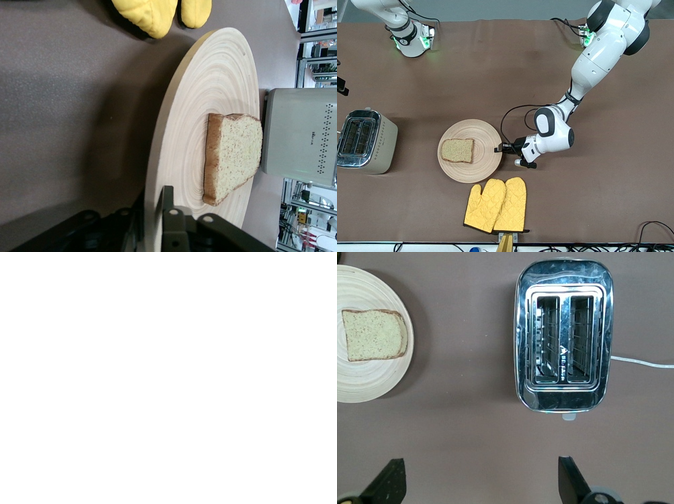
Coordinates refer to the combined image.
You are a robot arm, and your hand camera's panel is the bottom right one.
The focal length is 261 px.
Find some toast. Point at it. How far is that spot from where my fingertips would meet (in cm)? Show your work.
Where the fingertips would meet: at (482, 462), depth ≈ 16.4 cm
Toast: at (375, 334), depth ≈ 57.4 cm
Ahead = object depth - fingertip depth = 57.4 - 16.4 = 41.0 cm
Right of the fingertips ≈ -26.3 cm
Down from the fingertips ≈ -13.3 cm
Distance = √(ahead² + right² + down²) = √(41.0² + (-26.3)² + (-13.3)²) = 50.5 cm
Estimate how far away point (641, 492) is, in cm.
64.9
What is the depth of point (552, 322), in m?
0.445
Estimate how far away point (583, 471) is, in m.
0.646
